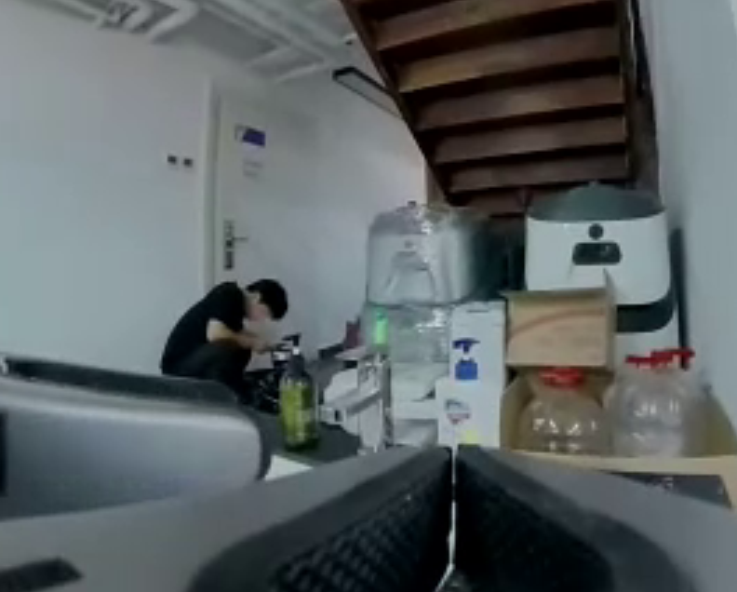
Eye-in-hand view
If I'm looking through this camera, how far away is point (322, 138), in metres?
About 3.556 metres.
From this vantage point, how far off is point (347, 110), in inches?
148.4 inches from the camera.
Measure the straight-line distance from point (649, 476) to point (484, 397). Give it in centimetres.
The distance is about 25.8 centimetres.
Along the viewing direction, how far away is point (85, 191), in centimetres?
218.2 centimetres, roughly.
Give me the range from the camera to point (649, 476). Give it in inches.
Maybe 18.6 inches.
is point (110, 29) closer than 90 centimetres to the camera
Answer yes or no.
No.
